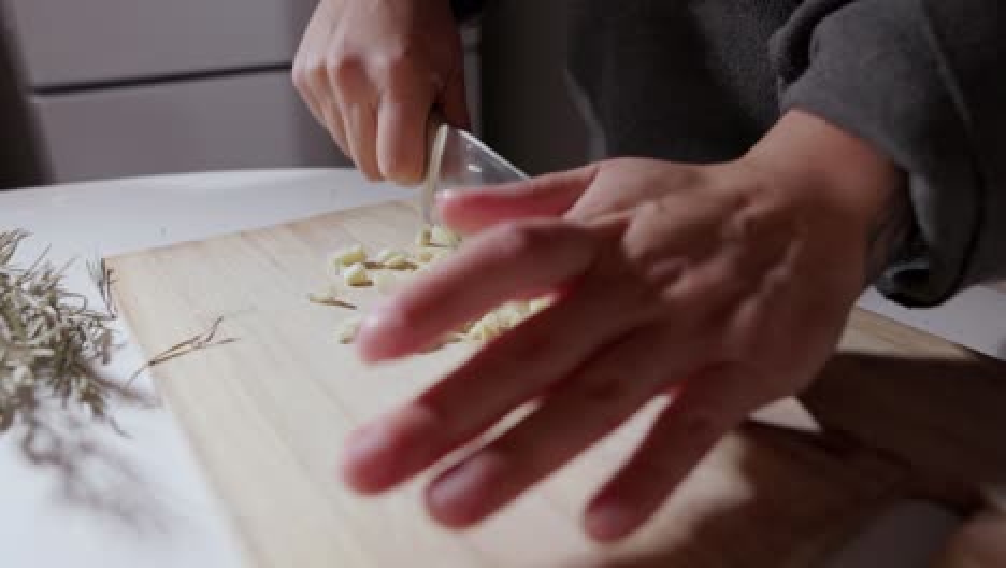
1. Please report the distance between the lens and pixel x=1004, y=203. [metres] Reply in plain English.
I'd say 0.427 m.
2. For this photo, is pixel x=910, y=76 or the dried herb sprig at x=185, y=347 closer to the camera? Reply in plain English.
Pixel x=910, y=76.
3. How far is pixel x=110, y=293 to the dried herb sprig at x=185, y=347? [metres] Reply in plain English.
It's about 0.072 m.
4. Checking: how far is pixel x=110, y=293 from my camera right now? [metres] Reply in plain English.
Estimated at 0.588 m.
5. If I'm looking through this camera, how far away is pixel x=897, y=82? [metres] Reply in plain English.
Close to 0.415 m.
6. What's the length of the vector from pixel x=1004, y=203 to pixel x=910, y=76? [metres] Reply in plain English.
They're about 0.051 m apart.
